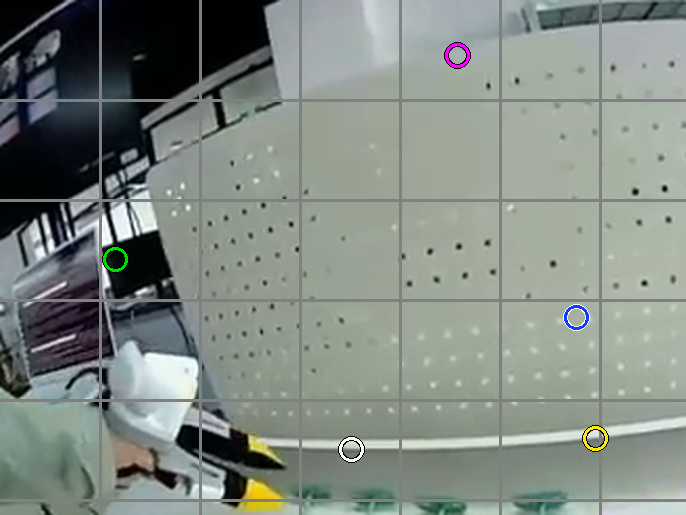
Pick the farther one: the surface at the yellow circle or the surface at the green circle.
The surface at the green circle.
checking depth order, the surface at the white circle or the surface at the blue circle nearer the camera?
The surface at the blue circle.
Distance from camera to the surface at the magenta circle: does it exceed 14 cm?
Yes.
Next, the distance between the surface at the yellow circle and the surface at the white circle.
26.6 cm.
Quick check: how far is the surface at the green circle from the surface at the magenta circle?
287.4 cm.
